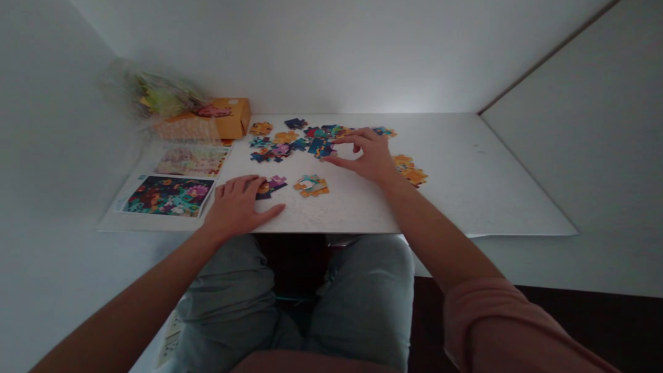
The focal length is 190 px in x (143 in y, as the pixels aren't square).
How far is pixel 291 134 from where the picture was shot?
1.621 ft

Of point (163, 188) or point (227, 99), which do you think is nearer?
point (163, 188)

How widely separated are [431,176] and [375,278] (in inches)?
12.19

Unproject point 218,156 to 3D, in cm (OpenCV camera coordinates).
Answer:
(-26.9, -9.6, 41.9)

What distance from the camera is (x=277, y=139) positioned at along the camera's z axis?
0.473m

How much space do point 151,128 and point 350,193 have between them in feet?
1.560

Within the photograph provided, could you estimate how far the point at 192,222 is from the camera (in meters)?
0.318

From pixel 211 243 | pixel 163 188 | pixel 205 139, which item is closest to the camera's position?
pixel 211 243

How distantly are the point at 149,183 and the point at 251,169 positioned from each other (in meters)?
0.227

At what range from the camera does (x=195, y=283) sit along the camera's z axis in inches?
12.57

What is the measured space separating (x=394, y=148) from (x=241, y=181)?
0.381 meters

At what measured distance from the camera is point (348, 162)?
1.240ft

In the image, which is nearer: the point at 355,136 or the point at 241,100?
the point at 355,136

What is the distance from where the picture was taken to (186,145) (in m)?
0.399

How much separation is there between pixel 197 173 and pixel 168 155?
10.5cm

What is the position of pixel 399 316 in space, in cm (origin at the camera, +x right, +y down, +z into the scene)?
(12.6, 32.4, 38.1)

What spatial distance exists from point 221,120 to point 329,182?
32.2 centimetres

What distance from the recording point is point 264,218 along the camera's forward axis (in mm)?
330

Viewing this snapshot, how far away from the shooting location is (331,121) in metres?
0.544

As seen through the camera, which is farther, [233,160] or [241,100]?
[241,100]

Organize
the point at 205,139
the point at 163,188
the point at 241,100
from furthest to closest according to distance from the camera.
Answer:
1. the point at 241,100
2. the point at 205,139
3. the point at 163,188

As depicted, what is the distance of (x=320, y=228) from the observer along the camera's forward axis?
1.170 feet

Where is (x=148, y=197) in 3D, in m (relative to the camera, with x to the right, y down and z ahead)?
(-0.377, 0.030, 0.330)
